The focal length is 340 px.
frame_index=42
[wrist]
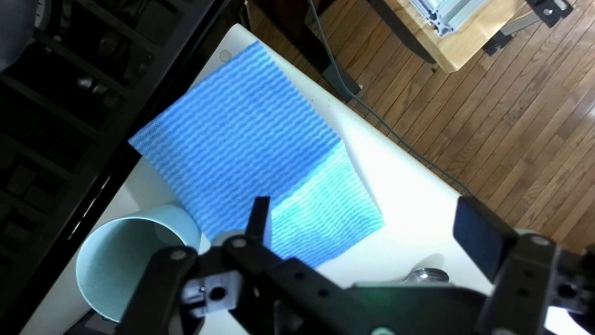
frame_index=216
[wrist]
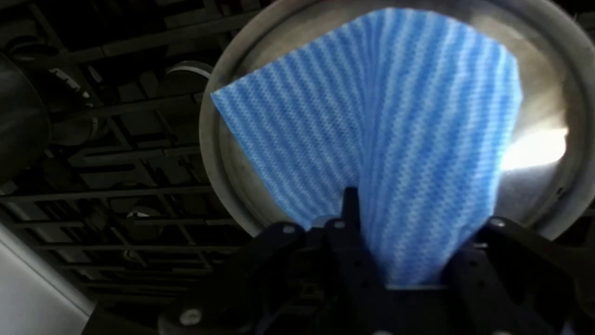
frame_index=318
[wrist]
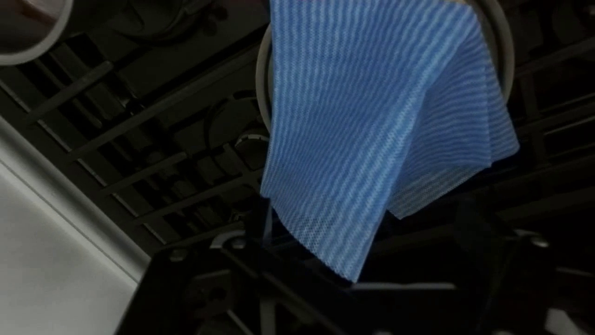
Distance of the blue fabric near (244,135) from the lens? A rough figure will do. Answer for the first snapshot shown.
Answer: 13 inches, roughly.
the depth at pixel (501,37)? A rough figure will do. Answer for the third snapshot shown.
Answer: That's 9 inches.
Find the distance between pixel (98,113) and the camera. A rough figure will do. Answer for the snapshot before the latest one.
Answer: Maybe 13 inches.
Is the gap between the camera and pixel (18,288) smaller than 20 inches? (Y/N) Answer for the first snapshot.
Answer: Y
